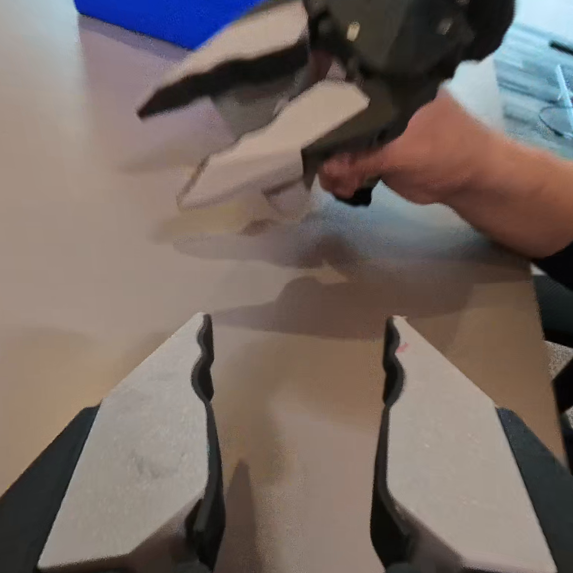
<question>For this image, determine the depth of the surface at (250,99).
a) 54.4 centimeters b) 12.4 centimeters c) 26.0 centimeters d) 114.0 centimeters</question>
<answer>c)</answer>
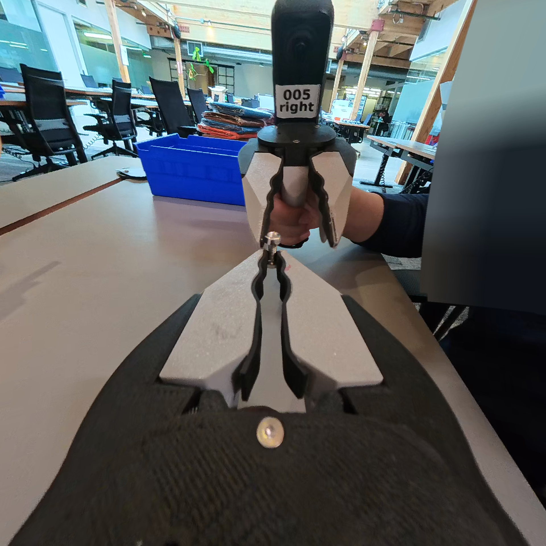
<question>For this image, determine the depth of the silver hex nut located at (272,237).
a) 8.6 centimeters b) 13.9 centimeters</question>
<answer>b)</answer>
